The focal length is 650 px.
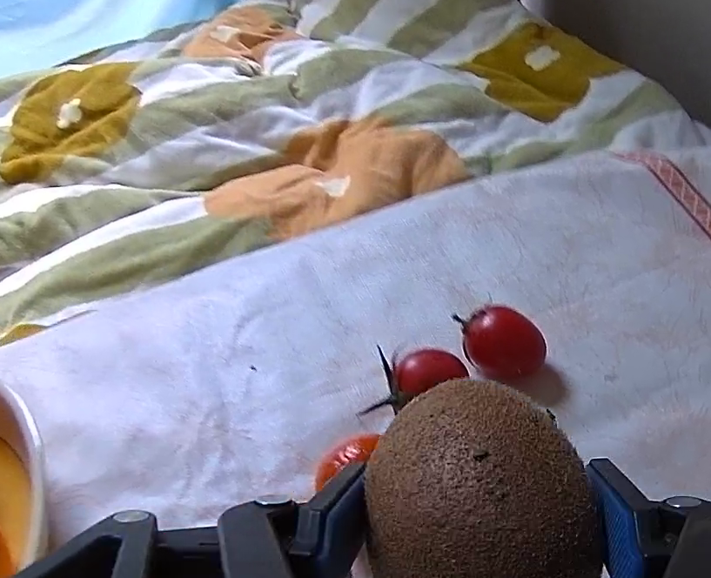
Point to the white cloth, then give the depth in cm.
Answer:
[664,282], 31.2 cm

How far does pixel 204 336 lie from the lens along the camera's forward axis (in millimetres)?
331

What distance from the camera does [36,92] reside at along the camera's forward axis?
942 millimetres

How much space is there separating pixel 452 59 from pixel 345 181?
373mm

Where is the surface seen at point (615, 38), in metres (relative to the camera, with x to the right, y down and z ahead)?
(0.475, -0.487, 1.102)

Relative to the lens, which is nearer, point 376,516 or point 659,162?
point 376,516

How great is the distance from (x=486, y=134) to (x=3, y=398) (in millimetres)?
616

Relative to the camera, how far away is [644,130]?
65.2 centimetres

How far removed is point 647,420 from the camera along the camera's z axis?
254 mm

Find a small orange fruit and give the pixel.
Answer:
(346,454)

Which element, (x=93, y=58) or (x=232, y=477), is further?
(x=93, y=58)

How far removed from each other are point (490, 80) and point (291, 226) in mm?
380

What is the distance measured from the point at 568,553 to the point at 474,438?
2.9cm

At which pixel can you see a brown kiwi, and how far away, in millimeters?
(481, 553), 109 millimeters

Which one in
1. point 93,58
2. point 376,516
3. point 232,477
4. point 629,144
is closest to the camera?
point 376,516

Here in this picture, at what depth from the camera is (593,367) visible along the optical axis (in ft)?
0.917

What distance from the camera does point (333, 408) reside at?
285 millimetres

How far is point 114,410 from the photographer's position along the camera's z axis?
30.2cm

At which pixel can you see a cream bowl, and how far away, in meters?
[29,440], 0.251 meters

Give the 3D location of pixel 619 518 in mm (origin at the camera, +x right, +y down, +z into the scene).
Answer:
(48, 42, 107)

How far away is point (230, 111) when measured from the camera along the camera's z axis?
0.805m
